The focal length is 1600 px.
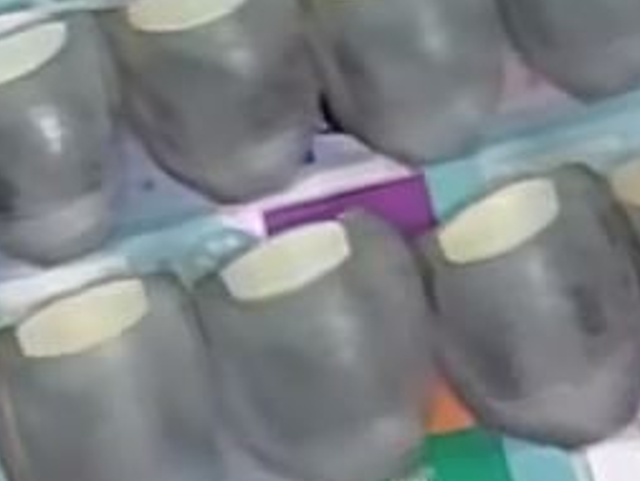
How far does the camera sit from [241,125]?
34.18 inches

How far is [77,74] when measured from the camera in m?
0.856

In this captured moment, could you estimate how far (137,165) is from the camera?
847 mm

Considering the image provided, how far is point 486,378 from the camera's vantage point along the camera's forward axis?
2.495ft

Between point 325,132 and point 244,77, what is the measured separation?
0.190ft

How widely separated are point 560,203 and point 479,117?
0.089m

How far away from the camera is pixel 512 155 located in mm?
839

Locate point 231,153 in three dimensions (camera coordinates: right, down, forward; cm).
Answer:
(-4.7, -4.7, 87.3)

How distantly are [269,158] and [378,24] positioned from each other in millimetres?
93

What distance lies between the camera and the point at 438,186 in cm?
84.3

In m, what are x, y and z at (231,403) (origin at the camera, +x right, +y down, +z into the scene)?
(-0.041, 0.076, 0.756)

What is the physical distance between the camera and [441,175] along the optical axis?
2.759 feet

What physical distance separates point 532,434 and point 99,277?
0.775 feet

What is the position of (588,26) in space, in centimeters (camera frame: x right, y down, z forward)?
(14.6, -11.7, 86.6)

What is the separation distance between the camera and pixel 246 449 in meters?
0.754

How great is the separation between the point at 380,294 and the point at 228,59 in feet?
0.606

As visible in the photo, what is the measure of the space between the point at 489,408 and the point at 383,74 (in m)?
0.208

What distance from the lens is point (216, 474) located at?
0.752 metres
